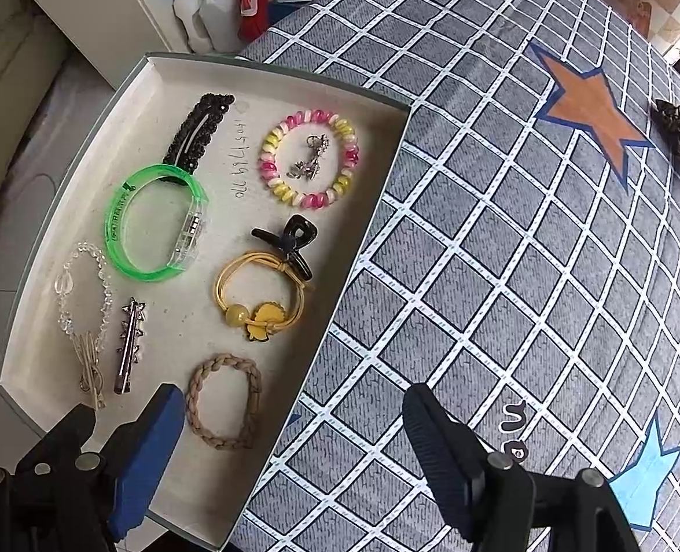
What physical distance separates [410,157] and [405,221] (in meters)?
0.049

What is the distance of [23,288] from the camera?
18.4cm

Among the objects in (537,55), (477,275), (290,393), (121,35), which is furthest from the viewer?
(121,35)

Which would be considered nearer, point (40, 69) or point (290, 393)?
point (290, 393)

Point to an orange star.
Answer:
(585, 111)

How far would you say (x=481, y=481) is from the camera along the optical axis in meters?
0.070

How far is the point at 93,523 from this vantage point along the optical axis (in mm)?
45

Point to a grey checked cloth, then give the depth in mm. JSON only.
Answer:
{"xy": [475, 249], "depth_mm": 223}

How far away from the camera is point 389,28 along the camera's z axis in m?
0.265

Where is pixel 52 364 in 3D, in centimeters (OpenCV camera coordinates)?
(-21.8, 6.6, 20.2)

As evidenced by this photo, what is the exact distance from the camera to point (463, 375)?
20.8 cm

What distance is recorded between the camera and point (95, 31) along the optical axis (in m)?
0.624

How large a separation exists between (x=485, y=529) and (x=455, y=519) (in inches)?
0.70

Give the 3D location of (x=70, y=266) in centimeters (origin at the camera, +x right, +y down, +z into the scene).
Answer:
(-20.4, -1.1, 21.6)

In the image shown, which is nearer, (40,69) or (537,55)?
(537,55)

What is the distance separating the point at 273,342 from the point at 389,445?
0.316ft

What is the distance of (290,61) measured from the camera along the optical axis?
0.837 feet

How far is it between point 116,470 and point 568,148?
34.0 cm

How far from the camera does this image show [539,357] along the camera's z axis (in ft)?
0.692
